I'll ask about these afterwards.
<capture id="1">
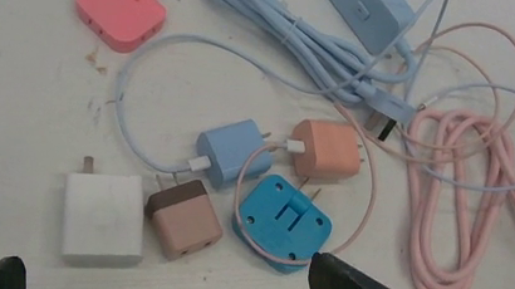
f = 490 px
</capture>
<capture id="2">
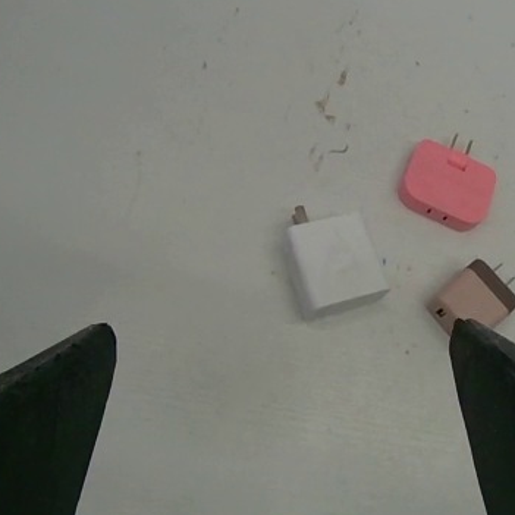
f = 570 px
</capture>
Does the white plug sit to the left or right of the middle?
right
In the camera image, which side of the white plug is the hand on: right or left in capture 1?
right
